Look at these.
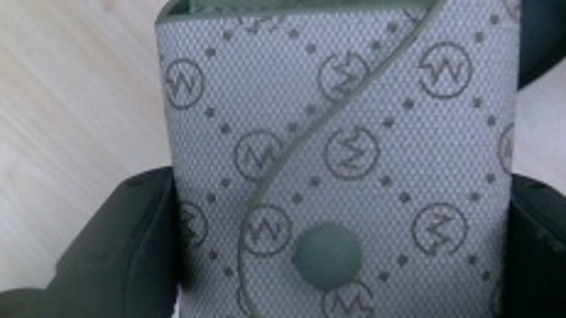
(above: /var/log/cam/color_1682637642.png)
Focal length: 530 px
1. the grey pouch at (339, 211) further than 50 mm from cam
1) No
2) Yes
2)
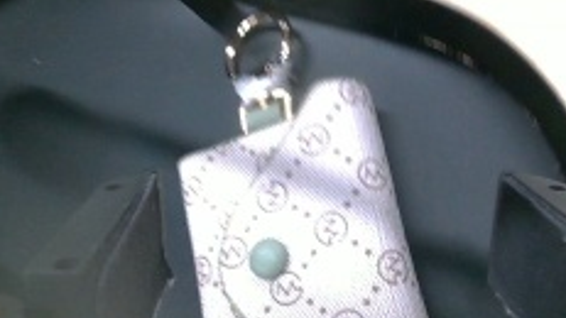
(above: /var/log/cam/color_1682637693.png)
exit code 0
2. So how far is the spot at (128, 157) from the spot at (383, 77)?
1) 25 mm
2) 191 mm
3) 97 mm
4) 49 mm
3)
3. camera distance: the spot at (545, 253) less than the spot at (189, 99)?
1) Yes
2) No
1)
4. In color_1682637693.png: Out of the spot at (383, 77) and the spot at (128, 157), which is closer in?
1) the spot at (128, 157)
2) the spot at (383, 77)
2)
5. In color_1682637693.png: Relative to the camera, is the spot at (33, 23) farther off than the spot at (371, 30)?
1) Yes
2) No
1)
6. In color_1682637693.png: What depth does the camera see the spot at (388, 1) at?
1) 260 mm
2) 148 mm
2)
